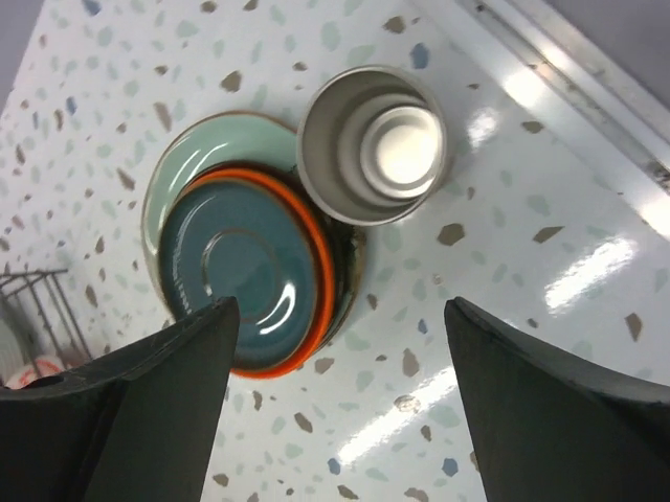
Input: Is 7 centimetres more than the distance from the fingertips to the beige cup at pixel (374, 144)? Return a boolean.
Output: False
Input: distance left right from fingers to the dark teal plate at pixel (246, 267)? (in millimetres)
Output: Left: 68 millimetres
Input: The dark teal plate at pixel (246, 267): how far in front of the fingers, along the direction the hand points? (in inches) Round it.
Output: 4 inches
